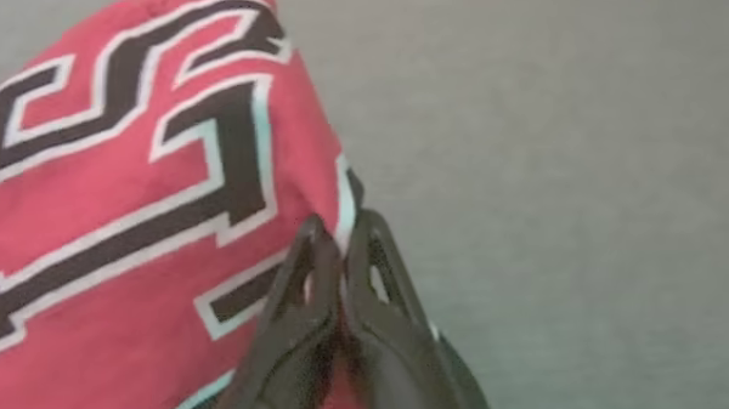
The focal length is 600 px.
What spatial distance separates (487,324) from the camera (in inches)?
7.42

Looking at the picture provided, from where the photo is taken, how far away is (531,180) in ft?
0.743

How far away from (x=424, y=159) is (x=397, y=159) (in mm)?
10

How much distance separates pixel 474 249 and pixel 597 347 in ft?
0.157

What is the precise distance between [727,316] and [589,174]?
6.7cm

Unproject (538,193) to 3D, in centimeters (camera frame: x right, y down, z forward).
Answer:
(6.4, -0.4, 22.3)

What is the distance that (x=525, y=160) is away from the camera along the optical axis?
0.233m

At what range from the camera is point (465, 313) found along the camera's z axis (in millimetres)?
191

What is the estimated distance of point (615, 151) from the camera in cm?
23.9

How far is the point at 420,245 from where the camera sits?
0.206 m

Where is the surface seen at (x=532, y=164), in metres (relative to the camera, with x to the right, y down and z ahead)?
(0.064, -0.015, 0.232)

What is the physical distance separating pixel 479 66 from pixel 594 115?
0.054 metres

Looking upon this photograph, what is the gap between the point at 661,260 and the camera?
0.671 ft

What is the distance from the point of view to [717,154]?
0.789 ft

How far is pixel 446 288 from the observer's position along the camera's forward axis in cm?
19.6

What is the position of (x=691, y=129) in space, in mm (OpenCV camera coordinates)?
(135, -31, 252)
